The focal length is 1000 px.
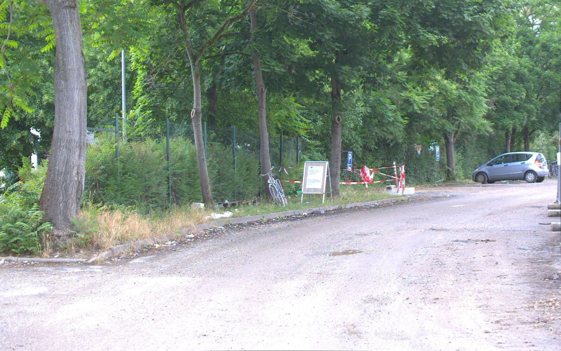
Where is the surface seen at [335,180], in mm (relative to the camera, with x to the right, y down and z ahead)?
(1507, 209, 26393)

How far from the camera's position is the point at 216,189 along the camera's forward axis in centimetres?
2087

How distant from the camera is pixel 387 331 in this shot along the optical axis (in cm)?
872

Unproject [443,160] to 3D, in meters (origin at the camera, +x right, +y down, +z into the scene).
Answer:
(8.84, -0.60, 53.57)

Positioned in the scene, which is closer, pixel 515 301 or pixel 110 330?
pixel 110 330

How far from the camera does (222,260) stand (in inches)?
561

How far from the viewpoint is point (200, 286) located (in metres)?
11.6

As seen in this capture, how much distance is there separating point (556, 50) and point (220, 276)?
5329 centimetres

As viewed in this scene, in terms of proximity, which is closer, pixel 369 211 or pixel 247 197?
pixel 369 211

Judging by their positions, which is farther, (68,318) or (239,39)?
(239,39)

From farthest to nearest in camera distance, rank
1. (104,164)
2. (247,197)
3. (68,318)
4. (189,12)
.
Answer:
(247,197) > (189,12) > (104,164) > (68,318)

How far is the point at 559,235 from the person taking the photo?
16700 mm

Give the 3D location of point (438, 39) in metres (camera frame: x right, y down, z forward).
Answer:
(4.20, -3.45, 26.34)

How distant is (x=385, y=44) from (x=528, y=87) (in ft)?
112

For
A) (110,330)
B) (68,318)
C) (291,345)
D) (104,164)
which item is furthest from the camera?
(104,164)

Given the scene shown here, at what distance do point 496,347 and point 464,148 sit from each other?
166ft

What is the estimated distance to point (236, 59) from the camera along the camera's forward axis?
2742 centimetres

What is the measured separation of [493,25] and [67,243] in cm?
1592

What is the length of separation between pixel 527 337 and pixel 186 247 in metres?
8.50

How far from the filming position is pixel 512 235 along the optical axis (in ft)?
55.3

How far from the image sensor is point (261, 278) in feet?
40.2

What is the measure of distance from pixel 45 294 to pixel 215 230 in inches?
312

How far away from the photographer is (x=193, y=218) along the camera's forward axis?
18550mm
